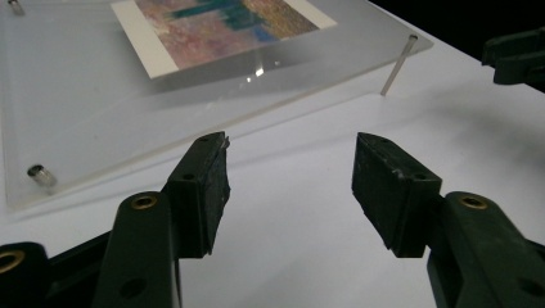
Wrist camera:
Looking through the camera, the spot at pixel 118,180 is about 170 millimeters away.
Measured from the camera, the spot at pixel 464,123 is 312 millimeters away.
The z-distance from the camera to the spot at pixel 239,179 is 191 millimeters.
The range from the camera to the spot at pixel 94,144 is 185 millimeters.
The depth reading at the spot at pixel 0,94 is 196 millimeters.
